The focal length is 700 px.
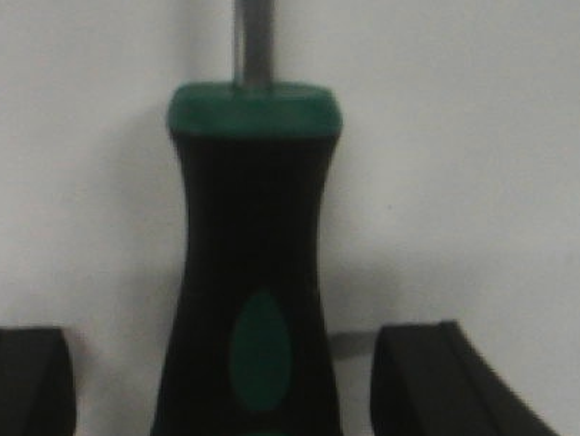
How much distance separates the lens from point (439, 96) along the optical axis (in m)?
0.126

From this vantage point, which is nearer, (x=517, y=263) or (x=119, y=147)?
(x=119, y=147)

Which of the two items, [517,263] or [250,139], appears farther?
[517,263]

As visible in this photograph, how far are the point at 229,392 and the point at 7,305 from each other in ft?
0.154

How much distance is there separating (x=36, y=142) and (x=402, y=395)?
0.070 meters

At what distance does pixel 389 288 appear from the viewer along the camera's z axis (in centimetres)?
13.6

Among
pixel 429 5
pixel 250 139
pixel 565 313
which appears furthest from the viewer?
pixel 565 313

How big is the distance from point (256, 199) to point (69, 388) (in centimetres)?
4.8

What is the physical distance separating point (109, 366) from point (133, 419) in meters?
0.013

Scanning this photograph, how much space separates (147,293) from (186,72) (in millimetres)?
41

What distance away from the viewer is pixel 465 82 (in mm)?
126

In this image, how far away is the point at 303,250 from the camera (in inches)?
4.06

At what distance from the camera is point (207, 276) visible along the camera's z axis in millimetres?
101

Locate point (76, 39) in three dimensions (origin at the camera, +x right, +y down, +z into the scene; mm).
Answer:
(-35, -29, 111)

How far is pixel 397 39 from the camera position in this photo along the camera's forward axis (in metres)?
0.122

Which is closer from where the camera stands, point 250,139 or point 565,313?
point 250,139

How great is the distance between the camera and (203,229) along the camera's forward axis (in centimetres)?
9.9

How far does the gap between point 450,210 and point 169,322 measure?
5.5cm

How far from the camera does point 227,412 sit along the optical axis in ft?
0.342

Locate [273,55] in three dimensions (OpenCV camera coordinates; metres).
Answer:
(-0.003, -0.027, 0.116)

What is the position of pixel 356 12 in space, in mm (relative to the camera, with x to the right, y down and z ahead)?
(11, -34, 119)

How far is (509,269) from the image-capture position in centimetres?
13.8

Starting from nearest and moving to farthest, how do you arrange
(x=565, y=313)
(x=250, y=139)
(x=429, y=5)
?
(x=250, y=139), (x=429, y=5), (x=565, y=313)
